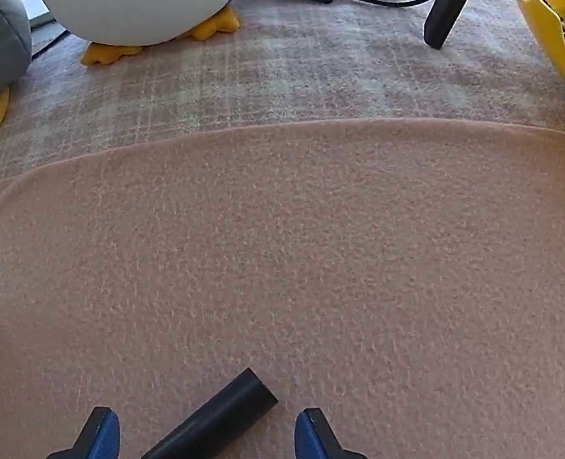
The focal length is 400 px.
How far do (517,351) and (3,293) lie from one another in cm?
23.5

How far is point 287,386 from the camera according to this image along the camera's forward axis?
13.8cm

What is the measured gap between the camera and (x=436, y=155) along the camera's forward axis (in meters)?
0.179

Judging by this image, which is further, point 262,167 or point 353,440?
point 262,167

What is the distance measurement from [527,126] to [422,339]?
0.138m

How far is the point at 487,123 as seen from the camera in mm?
188

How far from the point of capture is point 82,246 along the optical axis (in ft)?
0.557

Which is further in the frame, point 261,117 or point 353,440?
point 261,117

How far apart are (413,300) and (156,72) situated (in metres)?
0.188

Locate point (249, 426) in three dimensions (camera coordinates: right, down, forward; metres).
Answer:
(-0.010, 0.067, 0.125)

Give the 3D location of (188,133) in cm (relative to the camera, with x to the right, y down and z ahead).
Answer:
(-4.4, -4.9, 19.3)

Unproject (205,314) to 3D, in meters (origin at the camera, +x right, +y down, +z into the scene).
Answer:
(-0.030, 0.033, 0.151)

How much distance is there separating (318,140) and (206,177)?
0.178 feet

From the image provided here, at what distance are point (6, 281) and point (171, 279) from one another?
0.300 feet

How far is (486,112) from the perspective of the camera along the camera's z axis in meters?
0.194

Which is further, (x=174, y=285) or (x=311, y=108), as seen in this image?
(x=311, y=108)

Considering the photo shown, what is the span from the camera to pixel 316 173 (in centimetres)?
17.7

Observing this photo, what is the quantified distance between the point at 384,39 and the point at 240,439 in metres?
0.227

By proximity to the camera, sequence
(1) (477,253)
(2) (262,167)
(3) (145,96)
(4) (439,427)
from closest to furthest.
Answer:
(4) (439,427), (1) (477,253), (2) (262,167), (3) (145,96)

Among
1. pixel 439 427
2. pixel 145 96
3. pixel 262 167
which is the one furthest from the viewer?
pixel 145 96

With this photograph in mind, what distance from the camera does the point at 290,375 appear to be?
0.139 metres

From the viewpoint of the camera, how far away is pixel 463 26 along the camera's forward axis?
231 millimetres

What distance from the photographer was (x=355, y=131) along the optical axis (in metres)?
0.186
